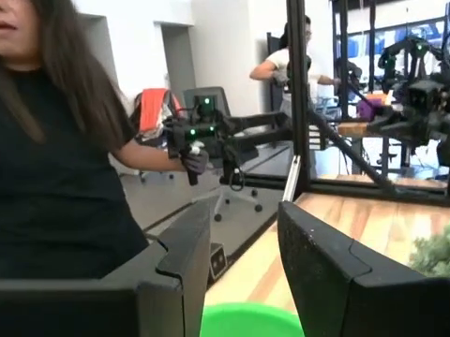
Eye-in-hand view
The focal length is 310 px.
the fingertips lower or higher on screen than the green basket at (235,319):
higher
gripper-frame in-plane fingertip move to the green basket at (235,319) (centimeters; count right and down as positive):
0.1, 16.5
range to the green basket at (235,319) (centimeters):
26.9
